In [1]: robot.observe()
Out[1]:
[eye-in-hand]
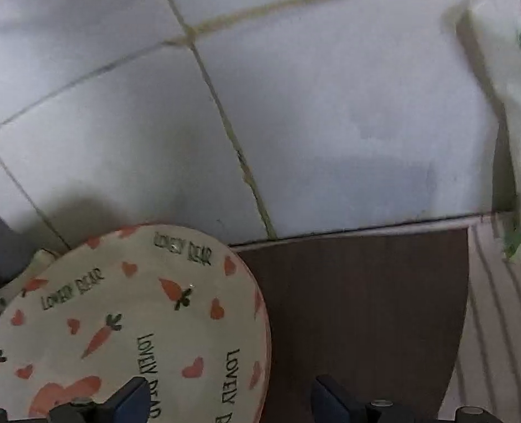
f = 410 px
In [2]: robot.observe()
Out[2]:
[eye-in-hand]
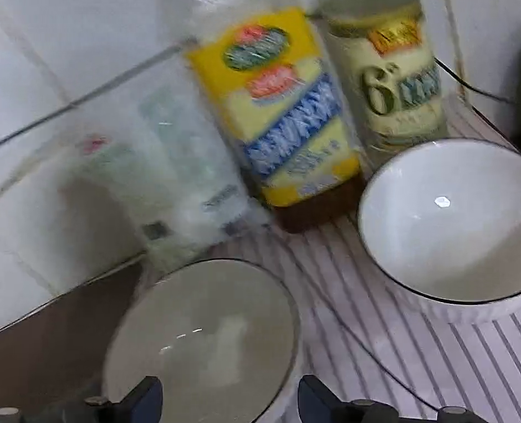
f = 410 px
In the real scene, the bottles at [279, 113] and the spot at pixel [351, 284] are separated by 11.7cm, point to point.
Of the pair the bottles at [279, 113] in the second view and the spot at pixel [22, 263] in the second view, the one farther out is the spot at pixel [22, 263] in the second view.
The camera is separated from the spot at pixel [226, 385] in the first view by 16.5cm.
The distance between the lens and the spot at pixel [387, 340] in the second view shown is 22.4cm.
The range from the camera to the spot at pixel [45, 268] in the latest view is 36.5cm.
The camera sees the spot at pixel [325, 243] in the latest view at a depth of 29.2cm.
